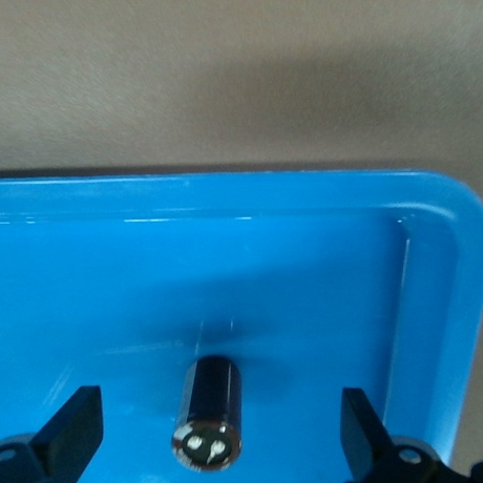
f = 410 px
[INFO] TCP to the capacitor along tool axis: 10 millimeters
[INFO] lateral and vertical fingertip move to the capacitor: Left by 4 millimeters; down by 7 millimeters
